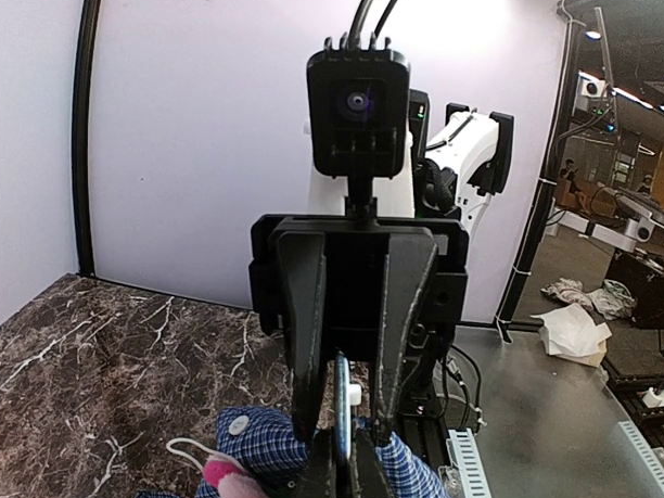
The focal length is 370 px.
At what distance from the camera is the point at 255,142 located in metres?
0.693

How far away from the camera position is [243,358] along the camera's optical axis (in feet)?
1.983

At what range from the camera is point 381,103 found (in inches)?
5.04

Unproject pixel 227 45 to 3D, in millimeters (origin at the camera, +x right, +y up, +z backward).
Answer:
(-199, 392, -622)

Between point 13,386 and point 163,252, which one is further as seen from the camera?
point 163,252

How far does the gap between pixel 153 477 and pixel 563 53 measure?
0.996 meters

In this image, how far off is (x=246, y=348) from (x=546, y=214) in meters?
0.651

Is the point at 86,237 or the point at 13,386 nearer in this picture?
the point at 13,386

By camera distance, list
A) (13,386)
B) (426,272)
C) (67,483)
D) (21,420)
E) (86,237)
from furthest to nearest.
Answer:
(86,237) → (13,386) → (21,420) → (67,483) → (426,272)

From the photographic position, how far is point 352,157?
15.3 cm

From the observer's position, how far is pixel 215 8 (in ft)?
1.948

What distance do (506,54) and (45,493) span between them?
39.42 inches

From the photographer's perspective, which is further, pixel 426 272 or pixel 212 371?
pixel 212 371

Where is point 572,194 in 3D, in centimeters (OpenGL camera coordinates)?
(51.1, 11.6, -67.3)

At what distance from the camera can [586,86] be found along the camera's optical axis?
59.1cm

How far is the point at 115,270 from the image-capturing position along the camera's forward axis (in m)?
0.812

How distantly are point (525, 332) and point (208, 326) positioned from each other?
71.5cm

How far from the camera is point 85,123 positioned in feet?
2.207

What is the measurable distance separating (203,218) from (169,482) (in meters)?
0.532

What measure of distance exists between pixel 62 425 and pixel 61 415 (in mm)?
22

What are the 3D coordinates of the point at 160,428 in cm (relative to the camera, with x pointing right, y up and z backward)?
(-23.2, -24.3, -42.7)

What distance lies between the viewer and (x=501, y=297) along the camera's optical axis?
0.790 meters

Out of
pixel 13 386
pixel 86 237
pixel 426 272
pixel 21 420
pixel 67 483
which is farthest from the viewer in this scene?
pixel 86 237
